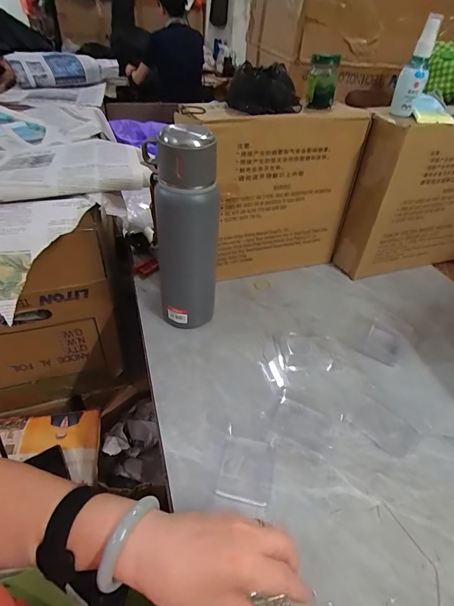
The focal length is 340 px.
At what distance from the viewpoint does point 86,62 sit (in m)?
1.210

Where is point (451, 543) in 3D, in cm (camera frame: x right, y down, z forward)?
(21.7, 23.1, 33.1)

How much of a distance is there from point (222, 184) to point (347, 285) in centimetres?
30.8

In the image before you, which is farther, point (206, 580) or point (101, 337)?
point (101, 337)

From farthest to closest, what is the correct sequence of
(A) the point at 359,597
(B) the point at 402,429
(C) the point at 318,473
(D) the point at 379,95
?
(D) the point at 379,95, (B) the point at 402,429, (C) the point at 318,473, (A) the point at 359,597

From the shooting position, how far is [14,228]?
1.510 ft

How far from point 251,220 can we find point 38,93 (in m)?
1.025

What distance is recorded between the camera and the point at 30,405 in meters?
0.772

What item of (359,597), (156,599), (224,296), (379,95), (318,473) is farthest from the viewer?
(379,95)

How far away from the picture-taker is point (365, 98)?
2.341 feet

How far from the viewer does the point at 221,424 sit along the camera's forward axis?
41.0cm

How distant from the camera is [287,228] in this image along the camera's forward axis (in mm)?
613

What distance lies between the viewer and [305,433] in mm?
410

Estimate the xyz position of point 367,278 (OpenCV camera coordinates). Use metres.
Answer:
(0.272, -0.048, 0.667)

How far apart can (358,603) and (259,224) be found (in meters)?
0.490

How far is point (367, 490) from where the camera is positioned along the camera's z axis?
36.3 centimetres

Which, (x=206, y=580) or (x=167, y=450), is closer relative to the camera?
(x=206, y=580)

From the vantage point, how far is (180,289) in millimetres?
498

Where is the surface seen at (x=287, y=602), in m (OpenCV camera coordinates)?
(0.050, 0.251, 0.288)

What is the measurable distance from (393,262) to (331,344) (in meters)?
0.262

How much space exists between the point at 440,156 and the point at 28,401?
929 mm

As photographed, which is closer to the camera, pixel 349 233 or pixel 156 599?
pixel 156 599

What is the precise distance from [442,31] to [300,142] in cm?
40.4
